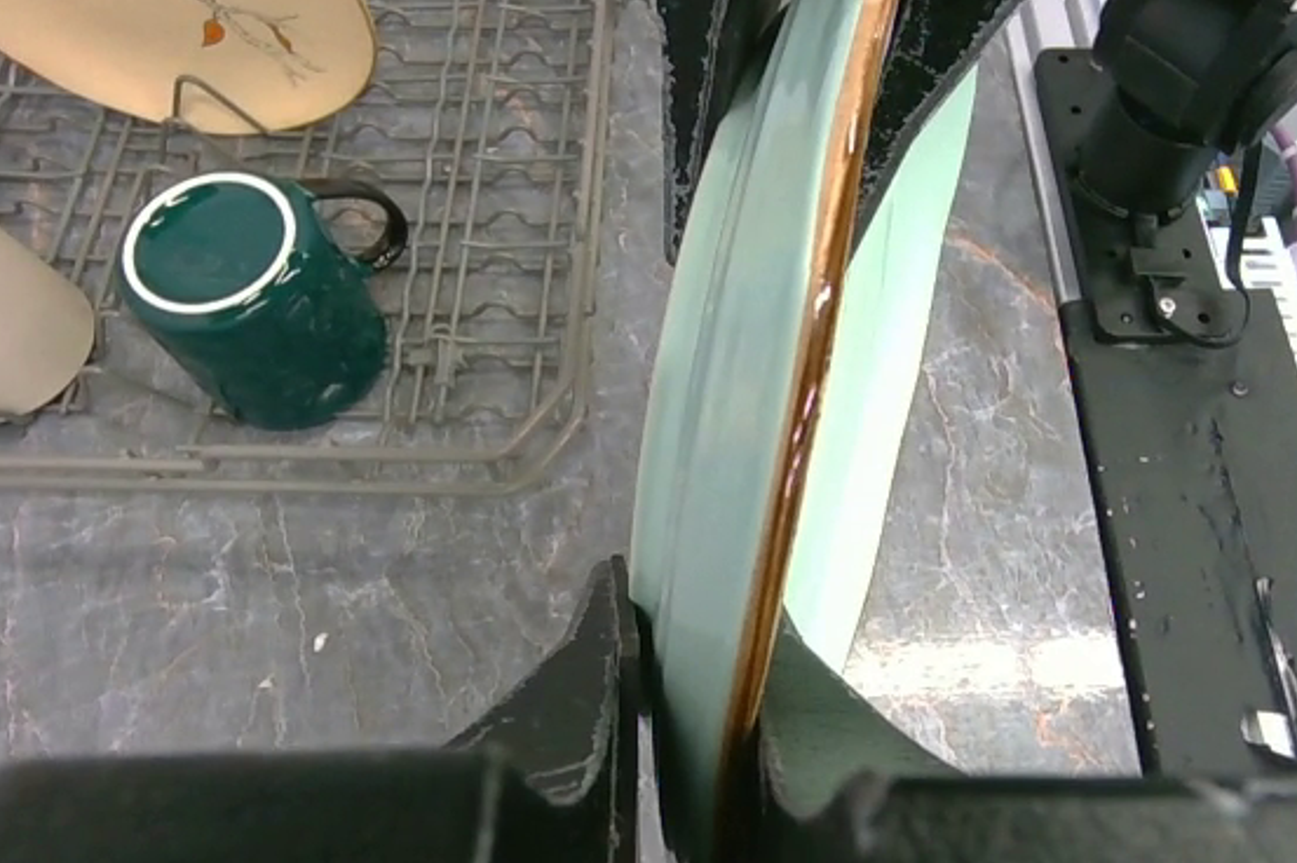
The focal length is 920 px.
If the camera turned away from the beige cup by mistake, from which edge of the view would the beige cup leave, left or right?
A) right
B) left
B
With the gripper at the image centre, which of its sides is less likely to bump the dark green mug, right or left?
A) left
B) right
B
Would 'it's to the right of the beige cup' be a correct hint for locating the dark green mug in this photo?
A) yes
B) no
A
